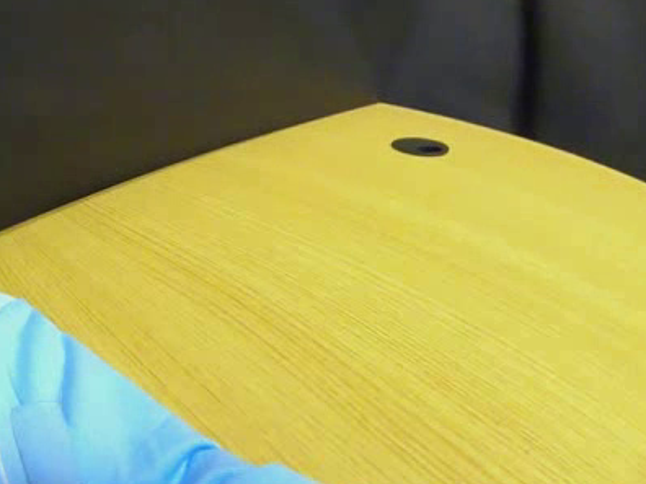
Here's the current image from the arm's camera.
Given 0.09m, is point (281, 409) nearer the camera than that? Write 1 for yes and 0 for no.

0

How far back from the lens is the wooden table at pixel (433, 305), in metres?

0.239m

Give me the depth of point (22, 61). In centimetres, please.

26.1cm

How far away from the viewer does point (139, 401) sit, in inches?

7.0in

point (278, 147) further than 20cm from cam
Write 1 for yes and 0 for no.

1

